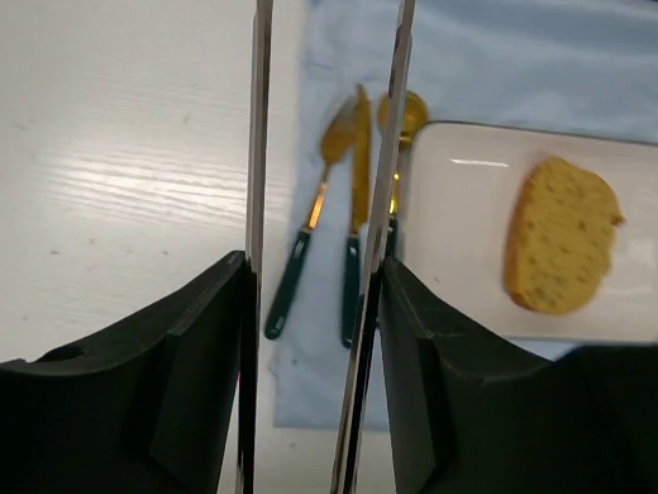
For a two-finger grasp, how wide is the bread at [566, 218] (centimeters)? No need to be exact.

Approximately 8 centimetres.

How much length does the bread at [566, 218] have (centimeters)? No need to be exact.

Approximately 11 centimetres.

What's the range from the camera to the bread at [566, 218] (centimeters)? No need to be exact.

Approximately 36 centimetres.

